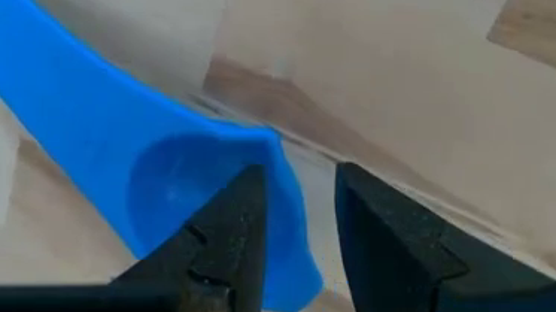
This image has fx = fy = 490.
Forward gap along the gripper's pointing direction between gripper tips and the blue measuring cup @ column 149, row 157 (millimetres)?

About 20 mm.

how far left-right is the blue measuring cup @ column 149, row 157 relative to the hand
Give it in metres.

0.040 m left.

